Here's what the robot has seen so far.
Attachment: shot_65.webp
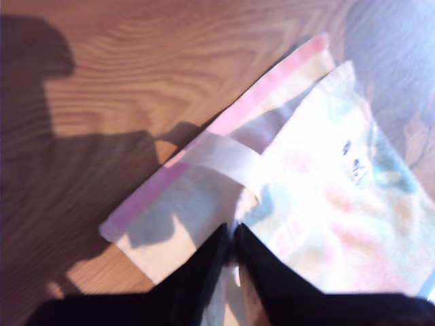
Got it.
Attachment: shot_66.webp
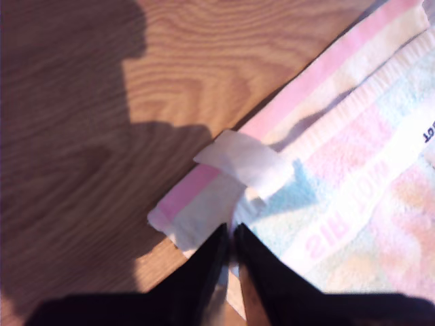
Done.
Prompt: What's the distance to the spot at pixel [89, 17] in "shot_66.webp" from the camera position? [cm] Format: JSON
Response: {"result_cm": 15.5}

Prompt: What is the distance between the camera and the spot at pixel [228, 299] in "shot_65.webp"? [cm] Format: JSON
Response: {"result_cm": 21.6}

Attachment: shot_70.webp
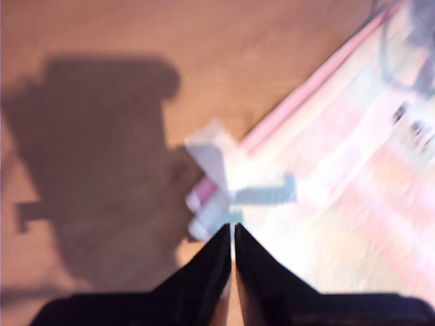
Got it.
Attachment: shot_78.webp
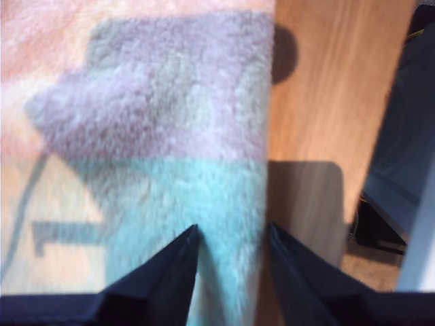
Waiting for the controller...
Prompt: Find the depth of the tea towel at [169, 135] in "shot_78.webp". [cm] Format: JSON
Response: {"result_cm": 13.4}

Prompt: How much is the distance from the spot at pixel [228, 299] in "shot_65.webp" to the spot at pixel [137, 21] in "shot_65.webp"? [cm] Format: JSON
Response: {"result_cm": 19.6}

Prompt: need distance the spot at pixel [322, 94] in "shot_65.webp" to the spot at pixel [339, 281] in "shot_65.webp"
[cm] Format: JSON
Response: {"result_cm": 16.3}

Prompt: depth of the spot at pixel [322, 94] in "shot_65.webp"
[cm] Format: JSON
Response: {"result_cm": 27.0}

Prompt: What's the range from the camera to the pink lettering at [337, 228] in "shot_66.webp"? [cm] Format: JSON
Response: {"result_cm": 17.7}

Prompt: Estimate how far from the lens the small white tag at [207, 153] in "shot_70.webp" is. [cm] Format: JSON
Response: {"result_cm": 21.6}

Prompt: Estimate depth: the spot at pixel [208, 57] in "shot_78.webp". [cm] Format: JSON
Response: {"result_cm": 12.9}

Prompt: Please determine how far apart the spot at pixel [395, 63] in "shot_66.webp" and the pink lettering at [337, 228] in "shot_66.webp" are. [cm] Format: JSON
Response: {"result_cm": 11.0}

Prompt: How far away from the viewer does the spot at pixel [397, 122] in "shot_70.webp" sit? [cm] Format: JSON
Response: {"result_cm": 24.8}

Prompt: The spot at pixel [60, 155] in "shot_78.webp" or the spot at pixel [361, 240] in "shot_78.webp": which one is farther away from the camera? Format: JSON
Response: {"result": "spot at pixel [361, 240] in \"shot_78.webp\""}

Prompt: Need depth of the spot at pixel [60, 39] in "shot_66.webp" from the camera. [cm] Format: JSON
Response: {"result_cm": 15.2}

